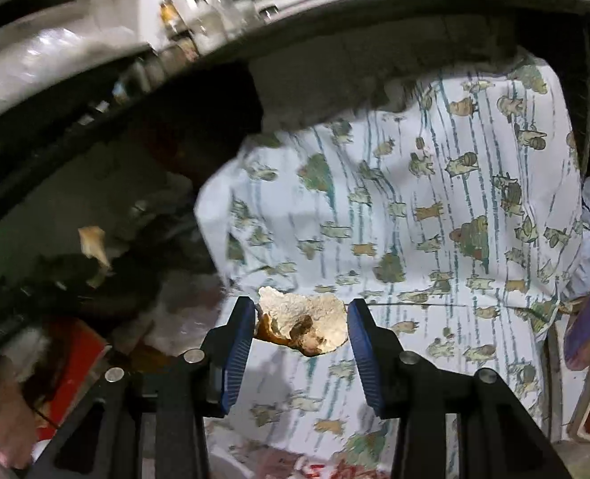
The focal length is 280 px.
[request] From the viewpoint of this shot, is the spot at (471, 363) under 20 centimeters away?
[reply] No
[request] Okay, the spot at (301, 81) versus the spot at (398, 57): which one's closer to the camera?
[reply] The spot at (398, 57)
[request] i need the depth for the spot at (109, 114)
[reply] Around 35.5 centimeters
